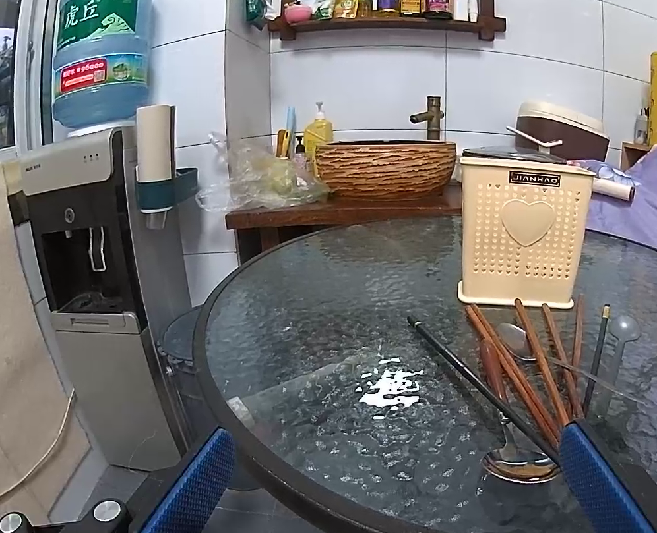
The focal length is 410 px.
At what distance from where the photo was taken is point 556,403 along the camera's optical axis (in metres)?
0.237

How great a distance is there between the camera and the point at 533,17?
1.087 meters

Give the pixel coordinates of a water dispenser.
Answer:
(89, 274)

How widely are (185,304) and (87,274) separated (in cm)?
31.3

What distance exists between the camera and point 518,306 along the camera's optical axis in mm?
379

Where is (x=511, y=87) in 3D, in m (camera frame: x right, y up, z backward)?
(0.595, 0.633, -1.192)

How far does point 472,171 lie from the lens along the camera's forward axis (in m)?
0.376

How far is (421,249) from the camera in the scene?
62.7 centimetres

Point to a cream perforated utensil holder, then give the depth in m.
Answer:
(521,238), 0.383 m

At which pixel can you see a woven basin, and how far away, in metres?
(386,169), 0.935 metres

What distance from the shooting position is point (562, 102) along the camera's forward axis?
46.22 inches

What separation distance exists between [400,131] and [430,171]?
1.345ft

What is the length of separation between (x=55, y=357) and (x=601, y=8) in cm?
209.4

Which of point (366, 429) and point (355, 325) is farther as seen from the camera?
point (355, 325)

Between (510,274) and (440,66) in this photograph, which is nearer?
(510,274)

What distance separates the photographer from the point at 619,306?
388 mm

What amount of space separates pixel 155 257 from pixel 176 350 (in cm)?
23.4

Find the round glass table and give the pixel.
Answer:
(333, 367)

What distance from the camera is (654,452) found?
183mm

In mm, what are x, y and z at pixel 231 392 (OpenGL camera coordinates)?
(-81, -99, -309)

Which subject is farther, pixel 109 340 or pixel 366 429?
pixel 109 340
